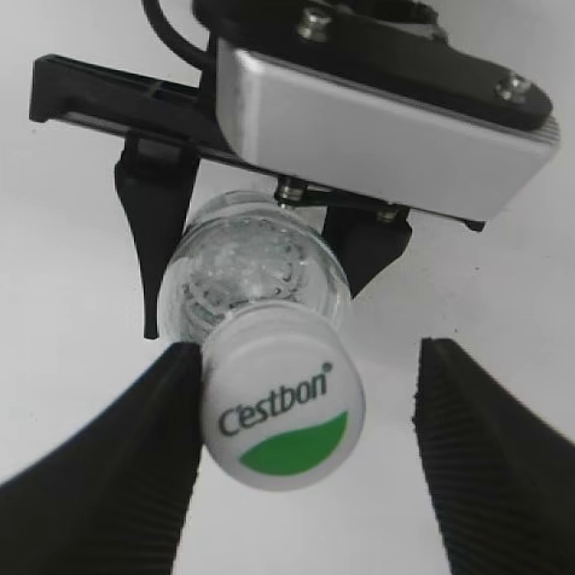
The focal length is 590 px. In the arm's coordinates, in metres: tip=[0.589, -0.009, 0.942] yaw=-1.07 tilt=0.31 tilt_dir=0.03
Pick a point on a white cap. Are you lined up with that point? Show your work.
White cap: at (284, 406)
Where the gripper would land: (314, 385)
Offset right in the picture ≈ -0.007 m
Offset up in the picture ≈ -0.004 m
Picture right, in the arm's axes = (cos(yaw), sin(yaw)) = (cos(-1.07), sin(-1.07)) = (0.480, -0.877)
Picture up, in the arm's axes = (-sin(yaw), cos(yaw)) = (0.877, 0.480)
Move = offset right × picture right + offset up × picture up = -0.007 × (0.480, -0.877) + (-0.004) × (0.877, 0.480) = (-0.007, 0.004) m
Target = tip + move = (0.589, -0.009) + (-0.007, 0.004) = (0.582, -0.005) m
Length of the move = √((-0.007)² + 0.004²) = 0.008 m
Lined up (within 0.02 m)? 0.008 < 0.02, so yes
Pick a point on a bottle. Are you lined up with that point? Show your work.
Bottle: at (254, 290)
Where the gripper would land: (314, 385)
Offset right in the picture ≈ -0.009 m
Offset up in the picture ≈ 0.010 m
Picture right, in the arm's axes = (cos(yaw), sin(yaw)) = (cos(-1.07), sin(-1.07)) = (0.480, -0.877)
Picture up, in the arm's axes = (-sin(yaw), cos(yaw)) = (0.877, 0.480)
Move = offset right × picture right + offset up × picture up = -0.009 × (0.480, -0.877) + 0.010 × (0.877, 0.480) = (0.004, 0.013) m
Target = tip + move = (0.589, -0.009) + (0.004, 0.013) = (0.593, 0.004) m
Length of the move = √(0.004² + 0.013²) = 0.014 m
Lined up (within 0.02 m)? 0.014 < 0.02, so yes
